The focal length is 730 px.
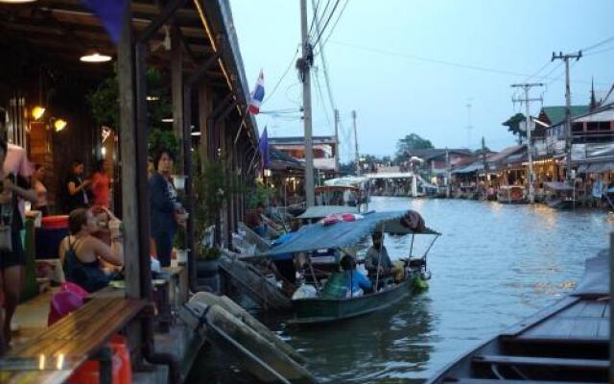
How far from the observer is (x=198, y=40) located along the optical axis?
988 centimetres

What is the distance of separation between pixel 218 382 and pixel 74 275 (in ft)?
9.38

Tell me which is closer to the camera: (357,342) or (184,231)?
(184,231)

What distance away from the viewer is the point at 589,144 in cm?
5594

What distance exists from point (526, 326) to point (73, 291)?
4705 millimetres

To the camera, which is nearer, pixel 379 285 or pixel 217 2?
pixel 217 2

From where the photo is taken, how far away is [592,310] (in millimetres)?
8758

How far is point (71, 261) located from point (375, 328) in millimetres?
7066

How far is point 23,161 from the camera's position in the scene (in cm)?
583

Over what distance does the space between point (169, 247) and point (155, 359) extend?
104 inches

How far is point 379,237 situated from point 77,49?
687 cm

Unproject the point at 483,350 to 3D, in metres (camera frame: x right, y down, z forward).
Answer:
(1.65, 1.49, 6.88)

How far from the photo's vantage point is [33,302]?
26.7 ft

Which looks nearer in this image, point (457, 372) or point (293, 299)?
point (457, 372)

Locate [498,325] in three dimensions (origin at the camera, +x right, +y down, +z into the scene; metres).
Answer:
(3.40, 2.38, 13.04)

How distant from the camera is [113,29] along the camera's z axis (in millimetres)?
2686

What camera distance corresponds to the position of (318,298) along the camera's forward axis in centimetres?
1209

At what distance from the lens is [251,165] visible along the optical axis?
2833cm

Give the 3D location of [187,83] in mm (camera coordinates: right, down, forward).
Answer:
(-1519, -1385, 9328)

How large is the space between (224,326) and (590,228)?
93.6 ft

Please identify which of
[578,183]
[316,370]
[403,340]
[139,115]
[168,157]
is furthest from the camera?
[578,183]

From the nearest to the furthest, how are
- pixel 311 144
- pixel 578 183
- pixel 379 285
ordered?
pixel 379 285 → pixel 311 144 → pixel 578 183

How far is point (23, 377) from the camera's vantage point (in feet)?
11.0
